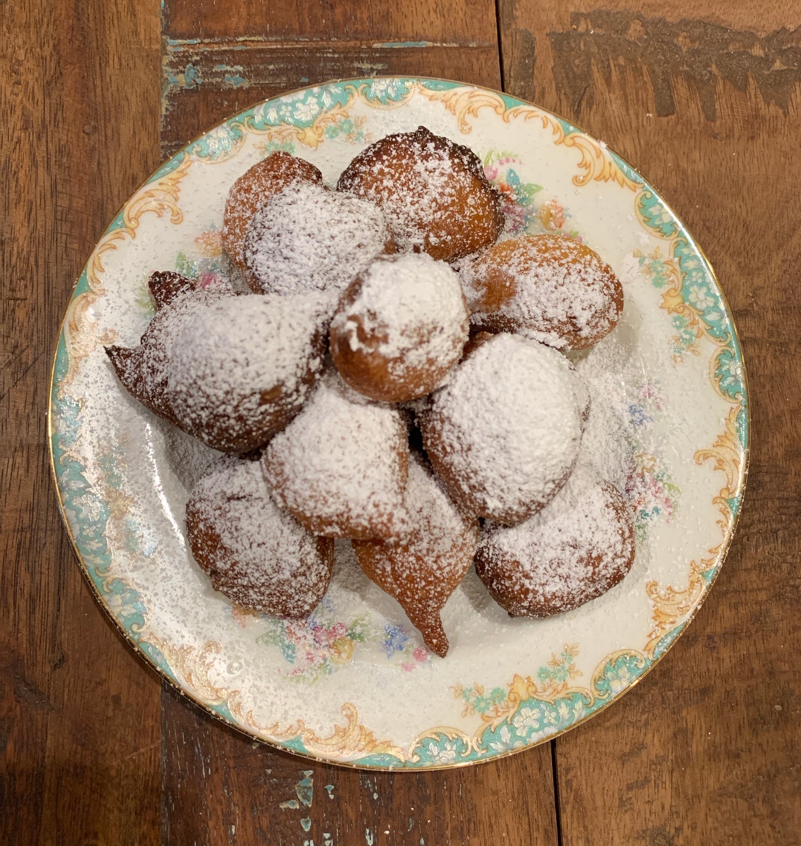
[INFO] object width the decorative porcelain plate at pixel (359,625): 23.2 cm
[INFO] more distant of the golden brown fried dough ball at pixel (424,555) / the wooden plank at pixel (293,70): the wooden plank
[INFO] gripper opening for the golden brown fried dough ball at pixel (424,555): 3.6 cm
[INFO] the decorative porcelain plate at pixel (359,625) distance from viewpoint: 32.8 cm
